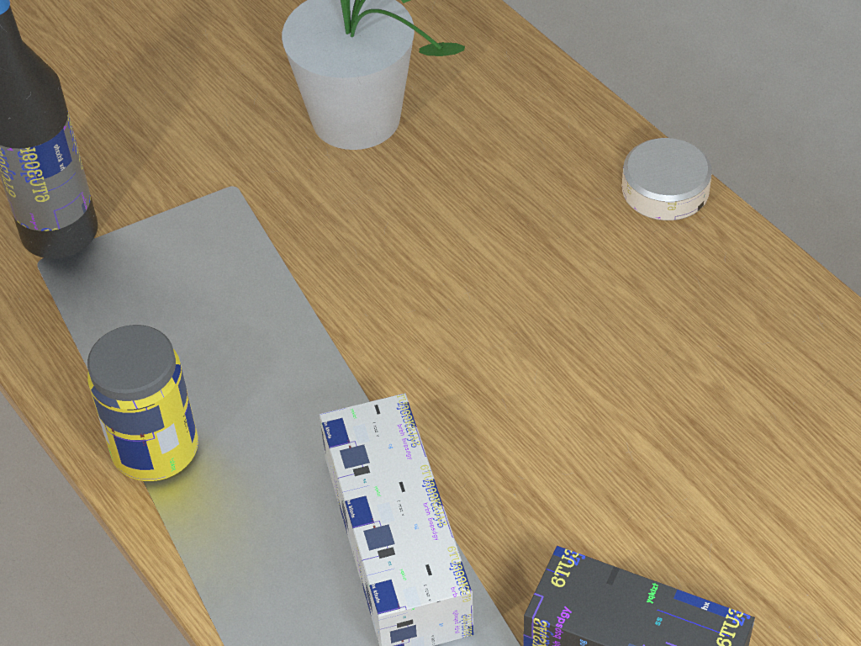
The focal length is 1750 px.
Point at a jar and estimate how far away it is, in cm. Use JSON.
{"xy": [142, 402], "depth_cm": 142.6}
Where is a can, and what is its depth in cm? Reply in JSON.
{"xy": [666, 179], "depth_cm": 167.4}
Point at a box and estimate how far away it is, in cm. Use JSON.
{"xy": [397, 525], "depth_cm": 139.6}
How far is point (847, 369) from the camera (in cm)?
156.7
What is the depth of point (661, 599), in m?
1.31
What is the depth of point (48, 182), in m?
1.60
